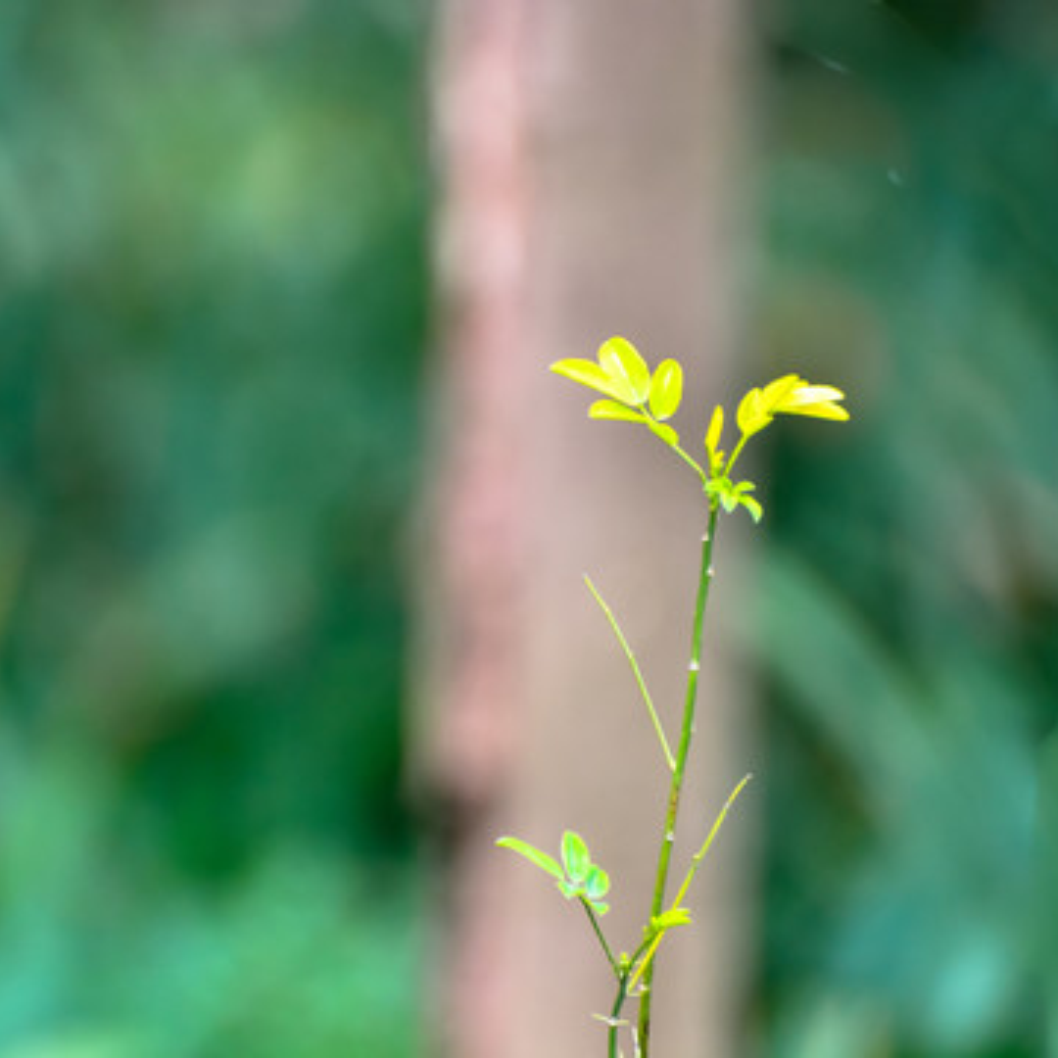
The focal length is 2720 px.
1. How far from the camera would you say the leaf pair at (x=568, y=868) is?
Looks like 20.4 inches.
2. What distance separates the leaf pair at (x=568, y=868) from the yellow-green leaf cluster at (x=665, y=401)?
~3.6 inches
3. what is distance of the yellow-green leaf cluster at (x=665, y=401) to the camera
19.4 inches or so.
